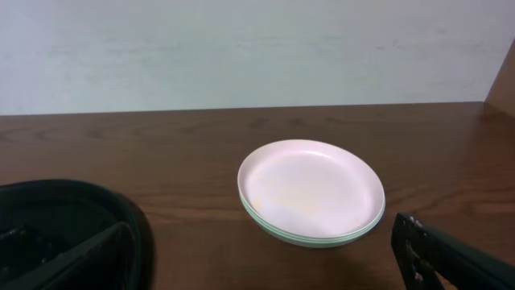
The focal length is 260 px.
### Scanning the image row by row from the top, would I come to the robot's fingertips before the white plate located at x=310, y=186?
No.

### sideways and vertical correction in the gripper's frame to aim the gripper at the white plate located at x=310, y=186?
Move the gripper 7.4 cm right and 13.1 cm down.

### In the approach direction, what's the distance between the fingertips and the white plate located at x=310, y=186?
Estimated 23.1 cm.

